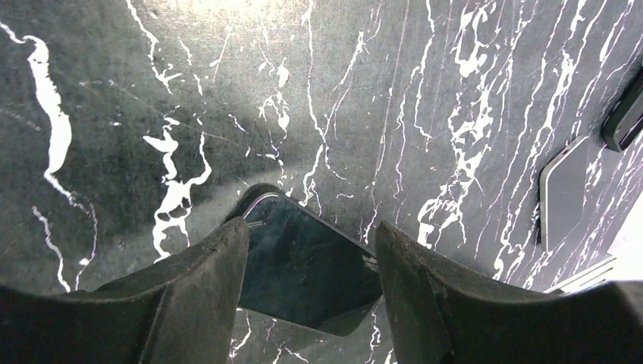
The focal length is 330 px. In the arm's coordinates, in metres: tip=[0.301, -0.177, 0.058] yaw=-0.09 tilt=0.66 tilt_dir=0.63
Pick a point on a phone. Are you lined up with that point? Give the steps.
Phone: at (311, 280)
Where the gripper would land, going straight down: (275, 190)
Error right in the picture ≈ 0.022 m
Error up in the picture ≈ -0.074 m
Picture right, in the arm's axes = (cos(yaw), sin(yaw)) = (cos(-0.09), sin(-0.09)) = (0.996, -0.090)
Picture up, in the arm's axes = (-sin(yaw), cos(yaw)) = (0.090, 0.996)
Move = error right × picture right + error up × picture up = 0.022 × (0.996, -0.090) + (-0.074) × (0.090, 0.996) = (0.015, -0.076) m
Target = tip + move = (0.301, -0.177) + (0.015, -0.076) = (0.316, -0.253) m
Length of the move = √(0.015² + (-0.076)²) = 0.077 m
Lined up (within 0.02 m)? 0.077 ≥ 0.02, so no
